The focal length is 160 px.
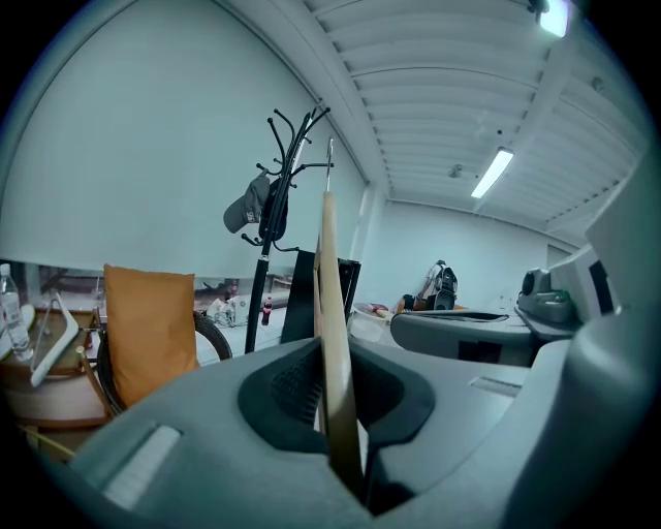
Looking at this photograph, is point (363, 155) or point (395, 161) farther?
point (395, 161)

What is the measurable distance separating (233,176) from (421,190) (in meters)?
3.509

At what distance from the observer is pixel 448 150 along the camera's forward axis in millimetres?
1618

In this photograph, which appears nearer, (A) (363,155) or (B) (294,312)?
(B) (294,312)

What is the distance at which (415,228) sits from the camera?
3.178 m

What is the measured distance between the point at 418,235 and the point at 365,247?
57.16 inches

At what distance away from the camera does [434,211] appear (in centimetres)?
304.9

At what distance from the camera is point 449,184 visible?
234.9 cm

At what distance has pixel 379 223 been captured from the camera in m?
3.260

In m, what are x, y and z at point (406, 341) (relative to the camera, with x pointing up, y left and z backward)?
(-0.061, -0.059, -0.107)

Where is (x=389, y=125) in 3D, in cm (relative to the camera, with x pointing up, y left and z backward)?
(185.2, -79.7, -161.1)

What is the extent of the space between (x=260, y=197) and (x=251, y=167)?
1.733 feet

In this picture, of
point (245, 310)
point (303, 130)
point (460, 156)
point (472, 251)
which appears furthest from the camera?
point (472, 251)

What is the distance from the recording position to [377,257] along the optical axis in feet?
11.224

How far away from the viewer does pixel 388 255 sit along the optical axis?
10.958 ft

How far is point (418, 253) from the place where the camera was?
3.116 metres
